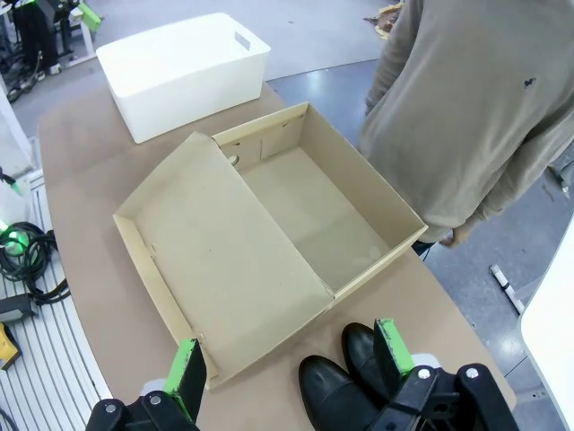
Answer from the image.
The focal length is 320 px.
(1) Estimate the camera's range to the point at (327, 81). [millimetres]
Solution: roughly 2537 mm
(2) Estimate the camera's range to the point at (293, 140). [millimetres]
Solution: roughly 681 mm
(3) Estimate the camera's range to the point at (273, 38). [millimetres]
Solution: roughly 2759 mm
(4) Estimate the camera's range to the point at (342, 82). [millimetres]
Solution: roughly 2567 mm
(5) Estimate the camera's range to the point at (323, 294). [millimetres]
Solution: roughly 421 mm
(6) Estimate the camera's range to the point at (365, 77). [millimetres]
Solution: roughly 2666 mm
